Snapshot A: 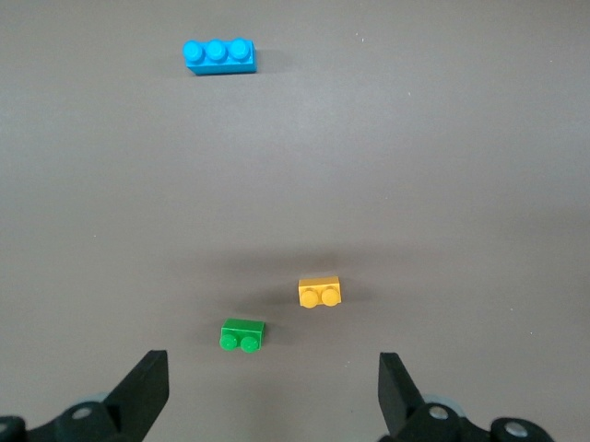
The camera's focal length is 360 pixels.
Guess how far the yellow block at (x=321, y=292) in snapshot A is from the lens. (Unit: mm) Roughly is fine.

around 538 millimeters

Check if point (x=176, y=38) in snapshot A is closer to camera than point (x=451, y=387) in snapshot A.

yes

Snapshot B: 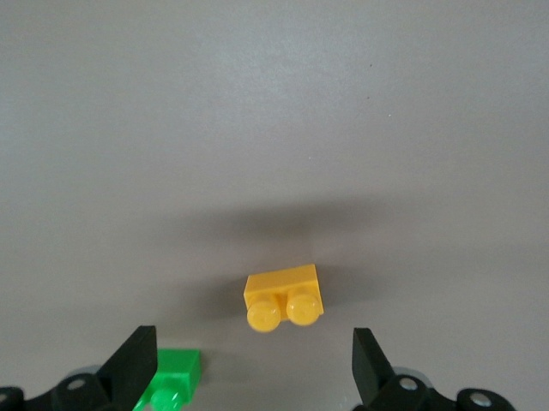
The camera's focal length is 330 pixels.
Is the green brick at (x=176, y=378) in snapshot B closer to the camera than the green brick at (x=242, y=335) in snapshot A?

yes

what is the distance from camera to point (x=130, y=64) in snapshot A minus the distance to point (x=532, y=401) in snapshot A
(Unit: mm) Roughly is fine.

around -88 millimeters

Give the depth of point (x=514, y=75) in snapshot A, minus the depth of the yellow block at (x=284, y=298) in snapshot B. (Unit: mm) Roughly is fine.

239 millimeters

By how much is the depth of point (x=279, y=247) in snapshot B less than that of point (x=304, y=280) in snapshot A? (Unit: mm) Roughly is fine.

276 millimeters

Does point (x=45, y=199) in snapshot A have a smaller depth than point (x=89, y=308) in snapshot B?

no

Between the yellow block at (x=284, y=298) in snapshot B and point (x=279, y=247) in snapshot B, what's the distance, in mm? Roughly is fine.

around 45 millimeters

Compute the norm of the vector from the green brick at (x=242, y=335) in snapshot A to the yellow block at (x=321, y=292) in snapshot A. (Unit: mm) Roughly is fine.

around 133 millimeters

